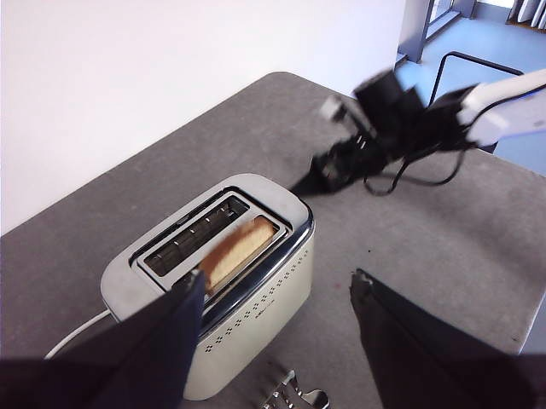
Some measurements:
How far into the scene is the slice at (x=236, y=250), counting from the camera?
Approximately 16.6 in.
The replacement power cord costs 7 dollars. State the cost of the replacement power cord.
7 dollars
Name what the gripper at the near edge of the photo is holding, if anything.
Nothing, its jaws are open
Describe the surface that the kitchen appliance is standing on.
It stands on a flat, dark grey tabletop.
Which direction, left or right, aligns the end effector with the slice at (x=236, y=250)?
Going by the photo, left.
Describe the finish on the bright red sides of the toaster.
The toaster's sides are off-white, not bright red.
